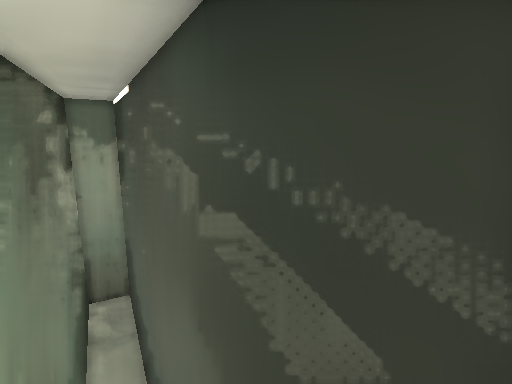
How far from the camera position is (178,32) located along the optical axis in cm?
28.9

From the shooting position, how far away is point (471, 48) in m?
0.07

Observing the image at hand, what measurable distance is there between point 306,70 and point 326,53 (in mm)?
13

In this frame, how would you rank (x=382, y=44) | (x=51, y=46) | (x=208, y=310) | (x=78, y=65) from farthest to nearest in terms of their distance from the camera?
1. (x=78, y=65)
2. (x=51, y=46)
3. (x=208, y=310)
4. (x=382, y=44)

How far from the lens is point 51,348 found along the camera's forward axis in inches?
22.53

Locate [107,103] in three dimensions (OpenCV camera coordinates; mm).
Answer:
(-711, -424, 1363)

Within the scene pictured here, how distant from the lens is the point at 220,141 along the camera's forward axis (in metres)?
0.21

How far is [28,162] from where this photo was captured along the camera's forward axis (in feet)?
1.76

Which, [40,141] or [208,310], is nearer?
[208,310]

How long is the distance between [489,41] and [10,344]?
51.7 cm

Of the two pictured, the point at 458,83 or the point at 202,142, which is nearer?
the point at 458,83

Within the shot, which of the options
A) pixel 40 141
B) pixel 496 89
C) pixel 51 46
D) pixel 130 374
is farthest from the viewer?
pixel 130 374

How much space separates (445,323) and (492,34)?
74 millimetres

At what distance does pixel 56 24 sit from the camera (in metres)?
0.29

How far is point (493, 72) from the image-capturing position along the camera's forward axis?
0.07 metres

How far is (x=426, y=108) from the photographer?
0.08 m

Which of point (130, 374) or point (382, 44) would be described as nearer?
point (382, 44)

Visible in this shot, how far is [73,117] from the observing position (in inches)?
51.61

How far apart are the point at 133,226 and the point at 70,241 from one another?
25.3 cm

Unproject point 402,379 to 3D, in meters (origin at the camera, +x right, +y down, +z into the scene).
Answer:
(0.048, 0.062, 0.094)

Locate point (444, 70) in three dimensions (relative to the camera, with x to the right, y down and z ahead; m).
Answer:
(0.049, -0.032, 0.074)

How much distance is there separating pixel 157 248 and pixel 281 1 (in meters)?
0.49

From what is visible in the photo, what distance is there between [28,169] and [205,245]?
1.532 feet
